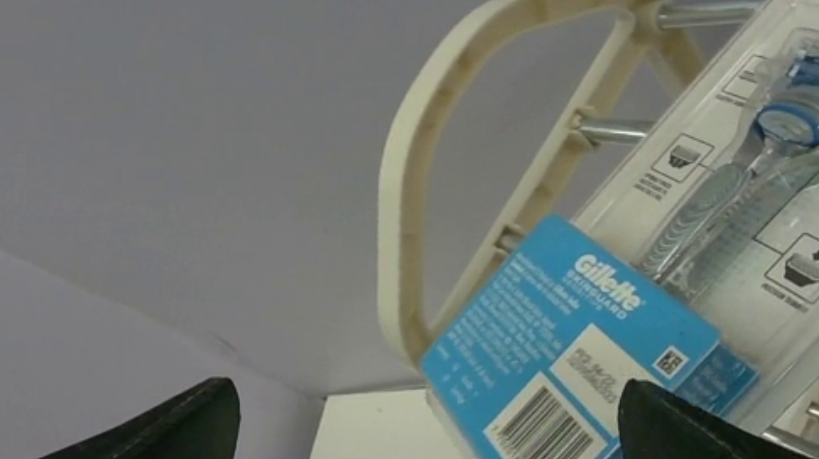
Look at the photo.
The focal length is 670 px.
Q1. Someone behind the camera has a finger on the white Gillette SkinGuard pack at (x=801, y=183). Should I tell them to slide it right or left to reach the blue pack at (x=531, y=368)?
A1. left

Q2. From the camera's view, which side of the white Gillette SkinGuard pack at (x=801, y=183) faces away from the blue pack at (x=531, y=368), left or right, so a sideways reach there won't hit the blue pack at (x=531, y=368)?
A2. right

